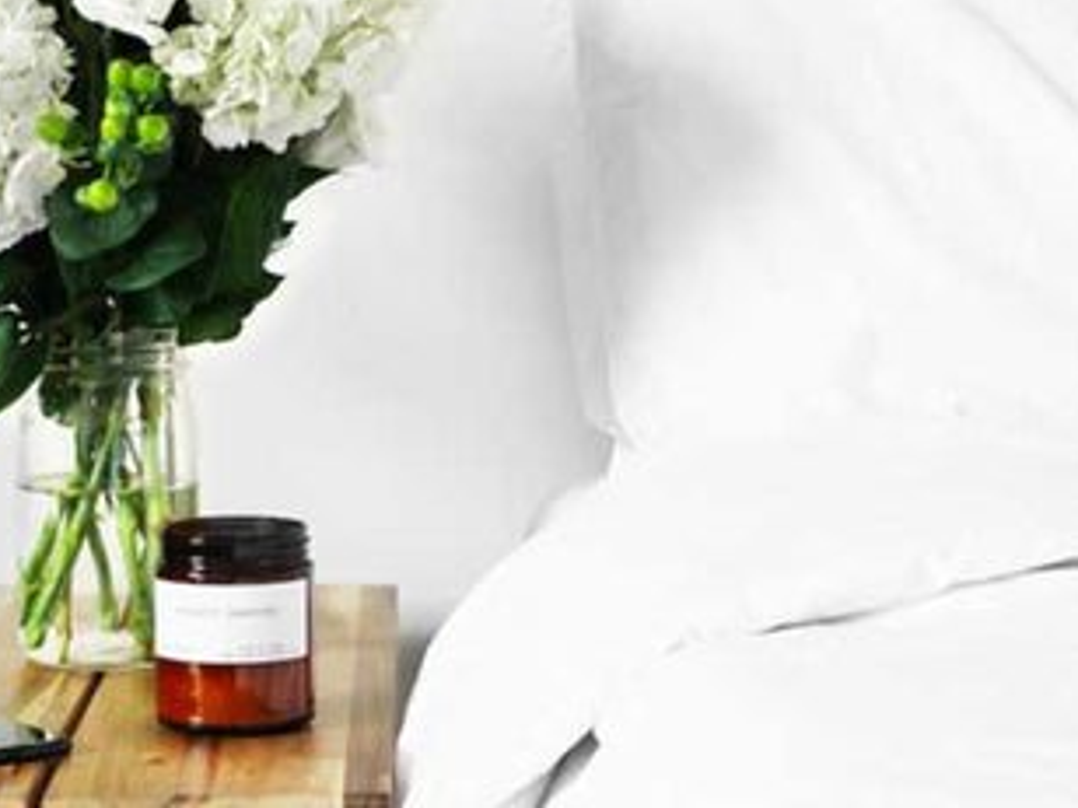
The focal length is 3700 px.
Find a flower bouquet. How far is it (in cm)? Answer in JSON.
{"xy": [68, 138], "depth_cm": 167.8}
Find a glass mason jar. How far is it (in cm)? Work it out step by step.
Pixel: (99, 498)
Endpoints: (75, 666), (131, 330)
Span in pixels = sqrt((131 - 75)**2 + (666 - 330)**2) = 341 px
Physical span ~ 16.5 cm
Distance from the camera = focal length * physical span / span in pixels = 3700 * 16.5 / 341 = 179.0 cm
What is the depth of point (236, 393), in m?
2.093
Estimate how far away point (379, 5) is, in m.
1.736
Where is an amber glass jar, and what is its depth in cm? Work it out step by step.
Pixel: (232, 624)
Endpoints: (232, 519), (232, 732)
Span in pixels = 732 - 519 = 213 px
Physical span ~ 9.6 cm
Distance from the camera = focal length * physical span / span in pixels = 3700 * 9.6 / 213 = 166.8 cm
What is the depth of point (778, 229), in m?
1.900
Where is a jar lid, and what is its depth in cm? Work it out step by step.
Pixel: (236, 543)
Endpoints: (162, 543), (309, 543)
Span in pixels = 309 - 162 = 147 px
Physical span ~ 6.7 cm
Distance from the camera = focal length * physical span / span in pixels = 3700 * 6.7 / 147 = 168.6 cm
